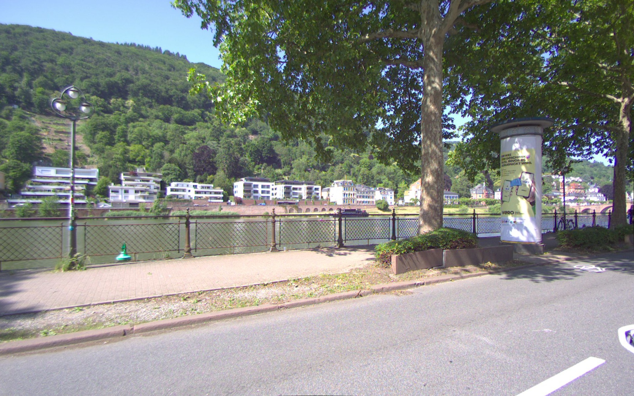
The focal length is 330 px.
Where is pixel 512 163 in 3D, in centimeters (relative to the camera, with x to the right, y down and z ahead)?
(648, -120, 1089)

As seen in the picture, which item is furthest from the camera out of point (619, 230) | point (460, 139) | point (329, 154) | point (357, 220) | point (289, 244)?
point (460, 139)

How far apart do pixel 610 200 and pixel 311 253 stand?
15.9 meters

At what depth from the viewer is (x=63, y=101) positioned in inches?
280

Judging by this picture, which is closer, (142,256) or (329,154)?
(142,256)

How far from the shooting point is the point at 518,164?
10.8 meters

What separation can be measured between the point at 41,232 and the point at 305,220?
6722mm

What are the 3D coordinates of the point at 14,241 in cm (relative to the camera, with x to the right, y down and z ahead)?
(-671, 87, 716)

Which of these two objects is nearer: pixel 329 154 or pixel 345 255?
pixel 345 255

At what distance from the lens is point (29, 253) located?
7269 mm

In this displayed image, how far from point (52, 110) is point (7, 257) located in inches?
126

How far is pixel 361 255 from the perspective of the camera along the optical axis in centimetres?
904

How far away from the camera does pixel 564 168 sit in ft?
69.1

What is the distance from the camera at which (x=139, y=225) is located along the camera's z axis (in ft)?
27.1

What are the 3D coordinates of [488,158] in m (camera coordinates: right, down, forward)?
(9.94, -2.37, 19.17)

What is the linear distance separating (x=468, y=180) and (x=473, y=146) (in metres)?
3.60

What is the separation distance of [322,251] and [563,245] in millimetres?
8813

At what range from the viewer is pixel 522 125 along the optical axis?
10.7 meters

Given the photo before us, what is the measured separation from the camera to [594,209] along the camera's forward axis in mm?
21606

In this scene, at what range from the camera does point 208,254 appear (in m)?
9.11

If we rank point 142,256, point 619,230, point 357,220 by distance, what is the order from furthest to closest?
point 619,230 > point 357,220 > point 142,256

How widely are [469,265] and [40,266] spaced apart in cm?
1002

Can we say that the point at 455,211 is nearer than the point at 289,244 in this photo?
No
